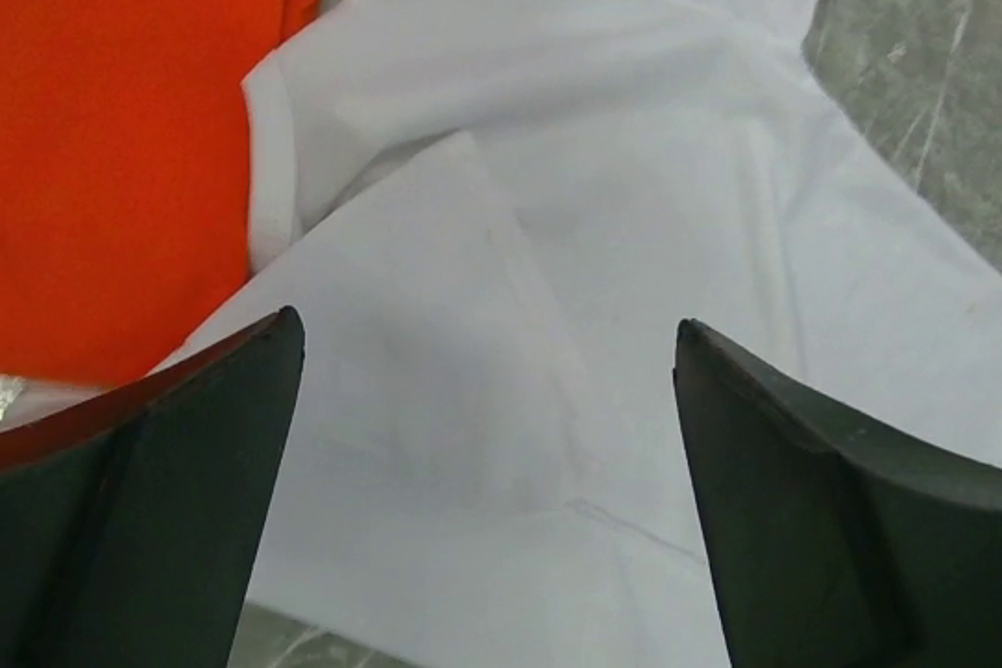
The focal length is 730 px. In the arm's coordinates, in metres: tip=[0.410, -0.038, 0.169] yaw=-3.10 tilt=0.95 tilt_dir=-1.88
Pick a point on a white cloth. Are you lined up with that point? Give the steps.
White cloth: at (601, 10)
Going straight down, the gripper lands at: (333, 284)
Offset right in the image ≈ 0.119 m
Offset up in the image ≈ 0.125 m
Image right, in the arm's axes = (cos(yaw), sin(yaw)) = (cos(-3.10), sin(-3.10)) = (-0.999, -0.042)
Image up, in the arm's axes = (-sin(yaw), cos(yaw)) = (0.042, -0.999)
Move = offset right × image right + offset up × image up = 0.119 × (-0.999, -0.042) + 0.125 × (0.042, -0.999) = (-0.114, -0.130) m
Goal = tip + move = (0.410, -0.038) + (-0.114, -0.130) = (0.296, -0.168) m
Length of the move = √((-0.114)² + (-0.130)²) = 0.173 m
Lined up (within 0.02 m)? 0.173 ≥ 0.02, so no
